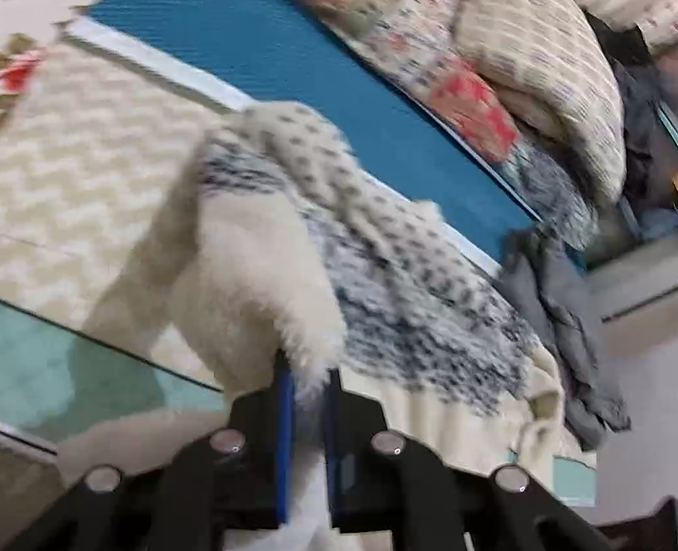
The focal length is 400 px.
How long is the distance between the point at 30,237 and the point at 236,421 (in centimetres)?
28.8

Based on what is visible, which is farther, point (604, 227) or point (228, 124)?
point (604, 227)

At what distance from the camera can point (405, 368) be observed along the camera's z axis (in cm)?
42.7

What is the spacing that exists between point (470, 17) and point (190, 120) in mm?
799

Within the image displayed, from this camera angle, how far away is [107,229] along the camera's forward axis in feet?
0.98

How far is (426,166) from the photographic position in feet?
2.31

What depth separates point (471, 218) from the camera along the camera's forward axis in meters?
0.74

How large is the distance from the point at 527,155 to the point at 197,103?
78.1 cm

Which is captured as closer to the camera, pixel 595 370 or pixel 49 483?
pixel 49 483

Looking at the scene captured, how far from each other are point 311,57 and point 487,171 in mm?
471

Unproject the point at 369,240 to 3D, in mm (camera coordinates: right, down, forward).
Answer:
(35, -39, 454)

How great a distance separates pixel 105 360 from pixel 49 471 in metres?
0.10

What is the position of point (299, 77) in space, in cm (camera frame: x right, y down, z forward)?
(-5.5, -29.9, 55.4)

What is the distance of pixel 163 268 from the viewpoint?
0.32 m

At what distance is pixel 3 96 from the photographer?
0.26 metres

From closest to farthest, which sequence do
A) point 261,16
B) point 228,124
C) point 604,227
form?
point 228,124
point 261,16
point 604,227

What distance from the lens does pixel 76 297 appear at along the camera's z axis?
0.872 ft

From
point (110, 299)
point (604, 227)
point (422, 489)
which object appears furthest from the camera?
point (604, 227)

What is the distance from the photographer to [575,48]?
30.21 inches

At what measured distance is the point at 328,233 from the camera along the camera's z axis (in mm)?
423

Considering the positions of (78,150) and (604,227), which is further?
(604,227)

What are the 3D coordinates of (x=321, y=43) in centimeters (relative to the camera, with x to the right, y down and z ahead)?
(-2.2, -40.1, 61.3)

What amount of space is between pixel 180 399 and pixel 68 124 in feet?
0.93
